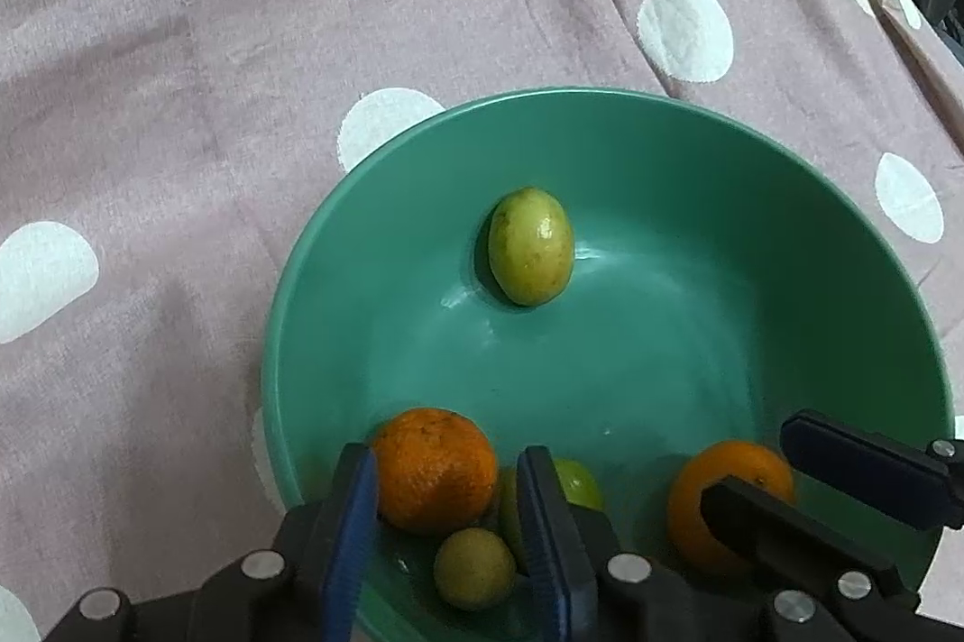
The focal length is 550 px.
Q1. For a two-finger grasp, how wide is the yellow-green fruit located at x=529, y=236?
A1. 0.033 m.

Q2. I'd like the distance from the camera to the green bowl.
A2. 0.219 m.

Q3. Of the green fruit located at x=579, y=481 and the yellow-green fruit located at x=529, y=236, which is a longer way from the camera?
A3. The yellow-green fruit.

